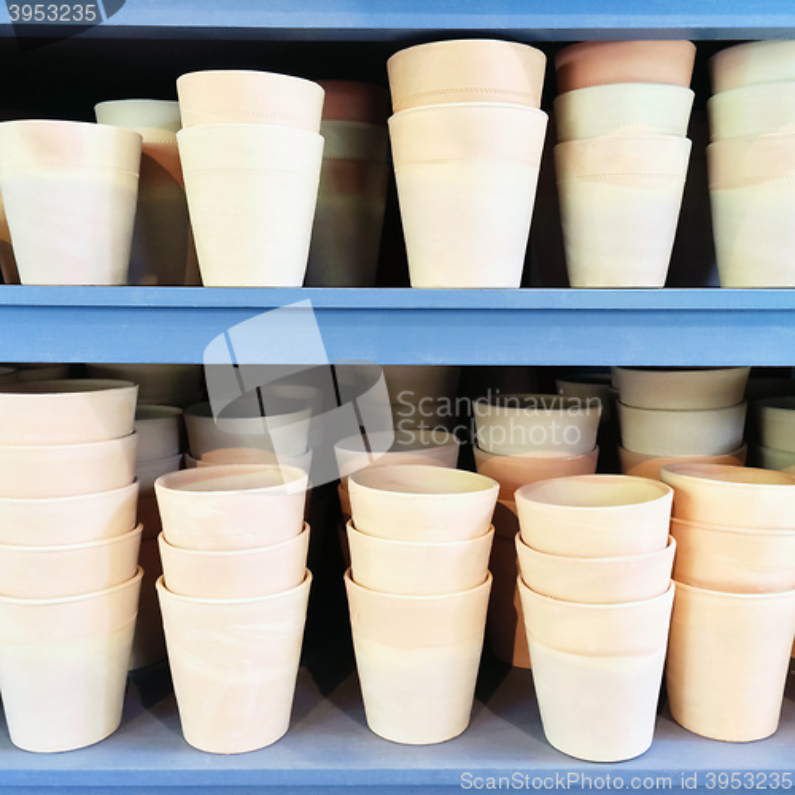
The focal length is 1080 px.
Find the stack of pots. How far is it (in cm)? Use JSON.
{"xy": [234, 600], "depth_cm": 92.5}
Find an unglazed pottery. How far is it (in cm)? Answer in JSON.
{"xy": [466, 191], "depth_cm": 90.5}
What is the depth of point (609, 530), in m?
0.91
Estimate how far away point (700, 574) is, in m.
0.95
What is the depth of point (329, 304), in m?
0.90
